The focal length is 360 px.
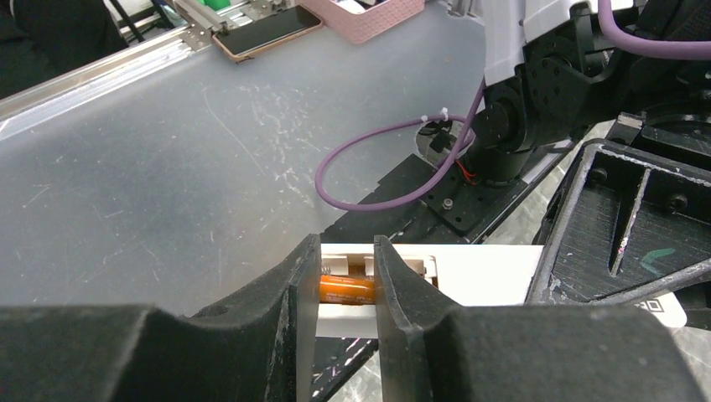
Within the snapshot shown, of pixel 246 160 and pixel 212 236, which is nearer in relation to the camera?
pixel 212 236

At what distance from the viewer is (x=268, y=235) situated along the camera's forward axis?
39.0cm

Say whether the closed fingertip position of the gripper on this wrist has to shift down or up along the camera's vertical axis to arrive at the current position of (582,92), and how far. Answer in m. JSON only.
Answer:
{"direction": "up", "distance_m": 0.089}

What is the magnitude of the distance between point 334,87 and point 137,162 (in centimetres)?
27.5

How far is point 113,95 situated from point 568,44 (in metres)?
0.57

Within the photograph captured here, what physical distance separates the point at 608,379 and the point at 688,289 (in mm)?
172

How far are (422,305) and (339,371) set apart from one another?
27.7cm

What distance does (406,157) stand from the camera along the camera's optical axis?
45.2cm

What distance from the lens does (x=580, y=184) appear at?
14.8 cm

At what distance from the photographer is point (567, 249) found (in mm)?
139

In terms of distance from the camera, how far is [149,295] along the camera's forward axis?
35.1 centimetres

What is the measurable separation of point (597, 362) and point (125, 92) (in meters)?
0.63

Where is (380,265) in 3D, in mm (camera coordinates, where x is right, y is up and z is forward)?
(5, -20, 109)

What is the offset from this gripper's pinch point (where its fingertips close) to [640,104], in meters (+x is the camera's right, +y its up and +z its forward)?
(0.172, 0.075, 0.066)

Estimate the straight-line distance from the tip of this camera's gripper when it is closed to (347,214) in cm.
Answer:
25.7

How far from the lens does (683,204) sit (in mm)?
144

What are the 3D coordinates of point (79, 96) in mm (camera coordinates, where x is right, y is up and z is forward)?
(-402, 146, 511)

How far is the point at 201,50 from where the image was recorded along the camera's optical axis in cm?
57.4

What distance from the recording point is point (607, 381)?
0.03 m

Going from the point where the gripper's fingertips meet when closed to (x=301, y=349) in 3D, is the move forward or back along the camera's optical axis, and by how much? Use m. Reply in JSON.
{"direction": "back", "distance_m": 0.057}

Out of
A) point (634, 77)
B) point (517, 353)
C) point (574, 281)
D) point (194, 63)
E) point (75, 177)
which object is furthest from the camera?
point (194, 63)

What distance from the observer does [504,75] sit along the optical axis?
0.32 metres

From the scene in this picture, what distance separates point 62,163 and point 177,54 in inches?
9.36

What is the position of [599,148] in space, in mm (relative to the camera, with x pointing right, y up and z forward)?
(101, 22, 154)

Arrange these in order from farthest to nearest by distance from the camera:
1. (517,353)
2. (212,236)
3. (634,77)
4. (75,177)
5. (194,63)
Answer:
(194,63) → (75,177) → (212,236) → (634,77) → (517,353)

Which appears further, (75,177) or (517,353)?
(75,177)

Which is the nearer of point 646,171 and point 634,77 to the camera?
point 646,171
